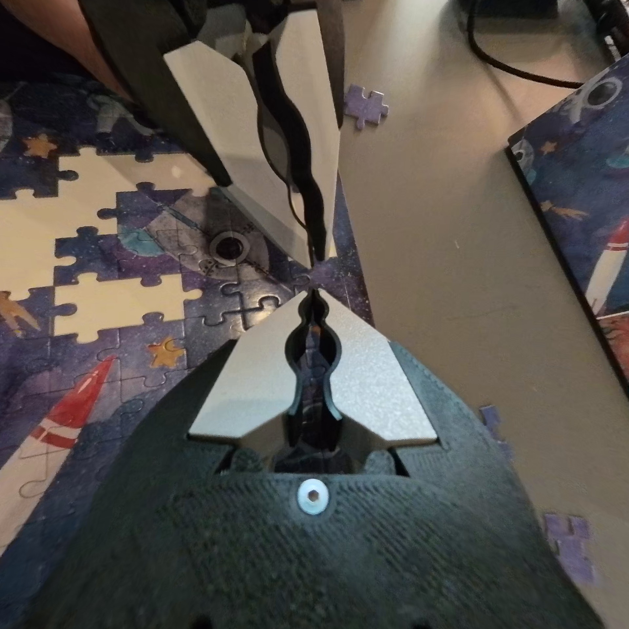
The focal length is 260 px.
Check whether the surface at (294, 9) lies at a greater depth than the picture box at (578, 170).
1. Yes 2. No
2.

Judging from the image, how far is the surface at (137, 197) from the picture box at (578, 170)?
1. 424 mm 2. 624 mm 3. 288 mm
3.

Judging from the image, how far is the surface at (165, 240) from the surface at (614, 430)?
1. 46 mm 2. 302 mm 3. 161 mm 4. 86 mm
2.

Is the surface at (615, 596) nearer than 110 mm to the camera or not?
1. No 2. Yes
1.

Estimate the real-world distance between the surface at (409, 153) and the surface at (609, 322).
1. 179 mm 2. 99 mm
1.

